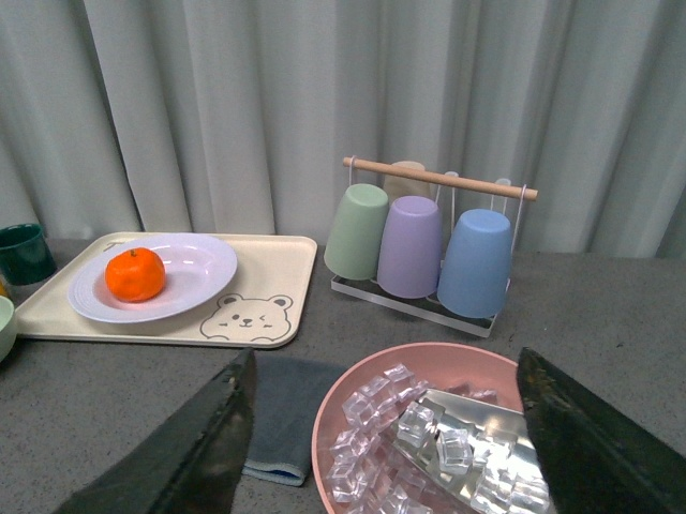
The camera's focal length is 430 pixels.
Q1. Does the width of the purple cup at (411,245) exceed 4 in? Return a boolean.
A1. false

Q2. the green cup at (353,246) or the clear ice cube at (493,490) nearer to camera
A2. the clear ice cube

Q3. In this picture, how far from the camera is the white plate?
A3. approx. 26.4 in

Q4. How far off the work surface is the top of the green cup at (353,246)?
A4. approx. 6.4 in

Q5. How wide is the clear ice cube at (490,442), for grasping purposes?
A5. approx. 0.9 in

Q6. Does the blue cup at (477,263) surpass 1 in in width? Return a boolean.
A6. true

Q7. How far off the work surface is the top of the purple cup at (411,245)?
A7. approx. 6.4 in

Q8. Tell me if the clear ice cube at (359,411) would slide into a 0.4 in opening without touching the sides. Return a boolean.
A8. false

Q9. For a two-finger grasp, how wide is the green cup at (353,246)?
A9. approx. 2.5 in

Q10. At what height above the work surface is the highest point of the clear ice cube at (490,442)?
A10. approx. 3.5 in

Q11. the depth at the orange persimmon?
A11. approx. 22.2 in

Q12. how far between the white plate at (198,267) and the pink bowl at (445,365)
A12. approx. 17.3 in

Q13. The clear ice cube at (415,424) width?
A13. approx. 1.0 in

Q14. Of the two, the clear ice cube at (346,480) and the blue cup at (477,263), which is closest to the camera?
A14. the clear ice cube

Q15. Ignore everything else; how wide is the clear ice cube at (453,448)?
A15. approx. 0.9 in

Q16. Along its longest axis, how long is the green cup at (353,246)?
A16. approx. 4.7 in

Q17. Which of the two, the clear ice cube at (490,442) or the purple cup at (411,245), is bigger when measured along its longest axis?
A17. the purple cup

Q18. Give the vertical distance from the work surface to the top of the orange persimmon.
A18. approx. 2.7 in

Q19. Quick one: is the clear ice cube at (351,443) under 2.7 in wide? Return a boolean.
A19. true

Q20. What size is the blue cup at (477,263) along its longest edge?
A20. approx. 4.7 in

